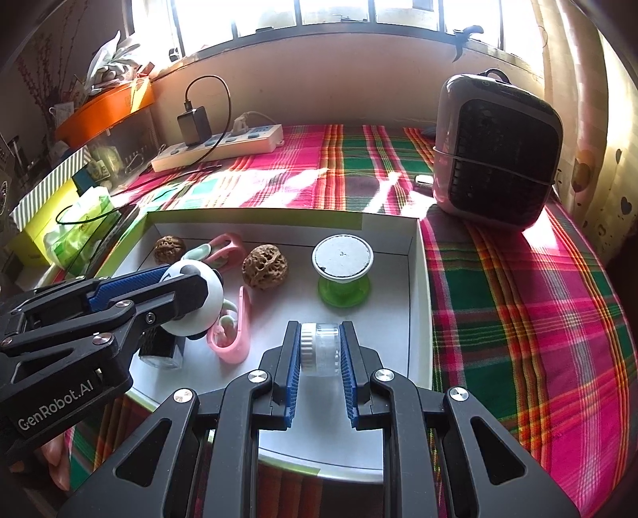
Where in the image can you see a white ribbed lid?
[320,348]

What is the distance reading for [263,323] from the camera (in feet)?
0.481

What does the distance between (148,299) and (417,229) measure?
152 mm

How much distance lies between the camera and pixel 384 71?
339 millimetres

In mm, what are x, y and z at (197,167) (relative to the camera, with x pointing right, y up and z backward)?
(-192, 161, -339)

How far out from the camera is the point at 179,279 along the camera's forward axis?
103 millimetres

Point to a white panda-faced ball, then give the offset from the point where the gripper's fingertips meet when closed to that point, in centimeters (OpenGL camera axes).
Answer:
(214, 301), offset (-5.7, 1.8, 0.5)

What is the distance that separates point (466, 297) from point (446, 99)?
15.0 centimetres

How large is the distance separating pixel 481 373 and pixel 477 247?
108mm

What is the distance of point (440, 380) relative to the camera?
0.368 ft

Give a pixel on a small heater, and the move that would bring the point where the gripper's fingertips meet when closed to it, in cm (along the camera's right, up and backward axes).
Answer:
(498, 155), offset (13.7, 12.2, -0.5)

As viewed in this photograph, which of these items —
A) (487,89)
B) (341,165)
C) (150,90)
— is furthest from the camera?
(150,90)

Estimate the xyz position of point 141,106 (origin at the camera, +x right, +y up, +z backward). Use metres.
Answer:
(-0.383, 0.351, -0.342)

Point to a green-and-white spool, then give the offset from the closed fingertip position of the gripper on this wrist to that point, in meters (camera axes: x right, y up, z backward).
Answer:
(342, 275), offset (0.012, 0.032, 0.004)

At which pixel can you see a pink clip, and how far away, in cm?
[235, 330], 12.9 cm

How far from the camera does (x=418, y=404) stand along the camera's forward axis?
0.203 ft

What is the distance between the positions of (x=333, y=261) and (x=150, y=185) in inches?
14.92

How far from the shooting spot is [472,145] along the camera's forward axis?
0.463 feet

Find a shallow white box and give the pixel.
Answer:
(417, 302)

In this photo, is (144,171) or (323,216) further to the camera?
(144,171)

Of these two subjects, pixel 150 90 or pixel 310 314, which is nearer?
pixel 310 314

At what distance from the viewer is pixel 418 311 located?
0.120 metres

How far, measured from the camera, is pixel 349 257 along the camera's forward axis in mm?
133
